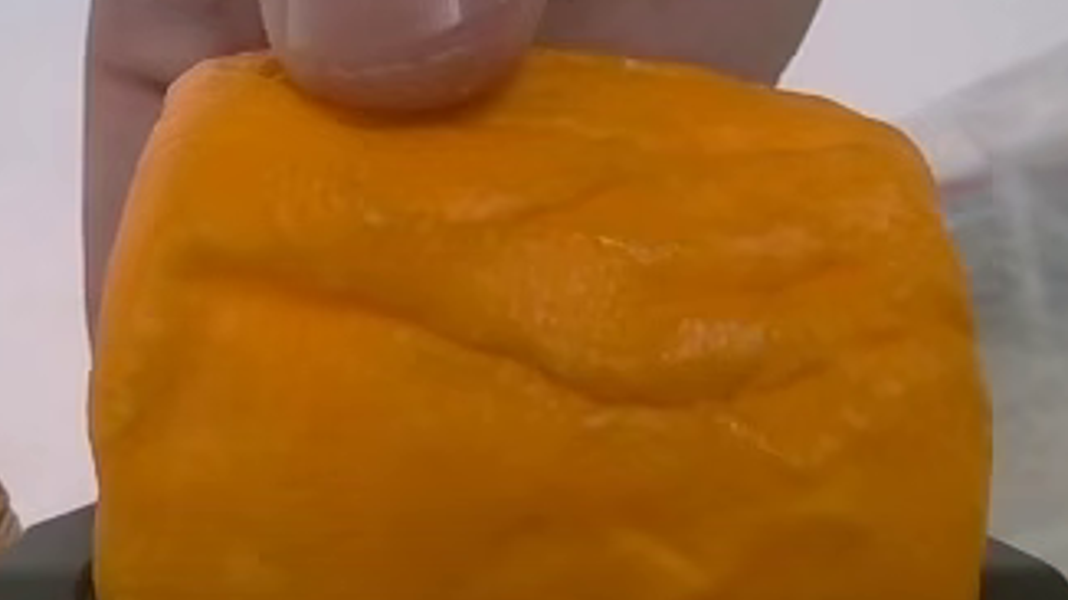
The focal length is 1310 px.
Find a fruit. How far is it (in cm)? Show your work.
Pixel: (542, 424)
Endpoints: (96, 457), (987, 457)
Apparent size = 987 - 96 = 891 px
Physical size ≈ 5.1 cm
Distance = focal length × physical size / apparent size = 1310 × 5.1 / 891 = 7.5 cm
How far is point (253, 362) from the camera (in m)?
0.07
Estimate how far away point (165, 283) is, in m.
0.07
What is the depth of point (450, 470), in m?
0.07
